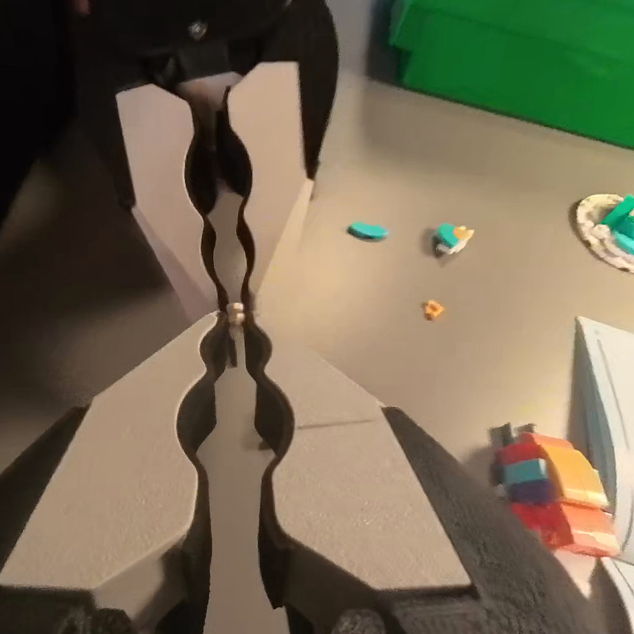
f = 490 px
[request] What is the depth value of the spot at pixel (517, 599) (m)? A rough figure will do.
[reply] Approximately 0.06 metres.
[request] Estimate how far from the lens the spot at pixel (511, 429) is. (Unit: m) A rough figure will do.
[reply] Approximately 0.23 metres.
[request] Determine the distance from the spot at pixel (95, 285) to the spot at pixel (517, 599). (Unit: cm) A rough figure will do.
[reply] Approximately 20 centimetres.
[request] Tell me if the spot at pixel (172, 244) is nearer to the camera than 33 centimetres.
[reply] Yes.
